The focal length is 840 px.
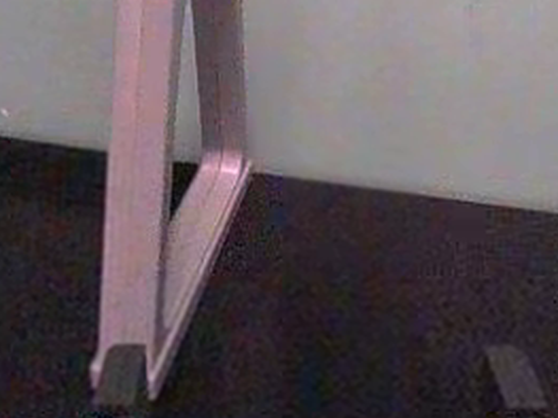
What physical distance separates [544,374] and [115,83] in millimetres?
204

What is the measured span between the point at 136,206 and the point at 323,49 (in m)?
0.16

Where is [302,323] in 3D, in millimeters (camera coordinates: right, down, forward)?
(10, 47, 360)

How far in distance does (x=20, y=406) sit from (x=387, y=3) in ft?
0.79

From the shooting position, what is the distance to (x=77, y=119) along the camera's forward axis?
47.4 centimetres

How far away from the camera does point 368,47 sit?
0.41 metres

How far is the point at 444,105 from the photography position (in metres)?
0.42

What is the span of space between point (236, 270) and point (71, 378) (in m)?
0.09

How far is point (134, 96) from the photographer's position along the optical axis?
0.926ft

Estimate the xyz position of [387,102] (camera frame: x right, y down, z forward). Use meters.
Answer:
(0.056, -0.055, 0.427)

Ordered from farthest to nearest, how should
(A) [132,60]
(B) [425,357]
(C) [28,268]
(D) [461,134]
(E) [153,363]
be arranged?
(D) [461,134] > (C) [28,268] > (B) [425,357] > (E) [153,363] > (A) [132,60]

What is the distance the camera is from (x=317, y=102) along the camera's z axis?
1.420 feet

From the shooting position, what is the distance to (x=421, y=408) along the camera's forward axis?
32.6cm

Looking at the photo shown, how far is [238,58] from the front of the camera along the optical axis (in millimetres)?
394

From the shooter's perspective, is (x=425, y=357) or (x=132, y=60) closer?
(x=132, y=60)

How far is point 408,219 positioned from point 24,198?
0.640ft

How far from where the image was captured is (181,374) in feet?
1.10

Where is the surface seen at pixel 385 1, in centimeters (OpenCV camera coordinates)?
(5.2, -10.2, 40.0)

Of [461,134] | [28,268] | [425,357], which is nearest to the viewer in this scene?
[425,357]

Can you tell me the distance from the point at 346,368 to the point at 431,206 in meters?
0.12

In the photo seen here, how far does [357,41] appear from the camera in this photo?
0.41 meters

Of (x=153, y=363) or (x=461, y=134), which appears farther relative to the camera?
(x=461, y=134)
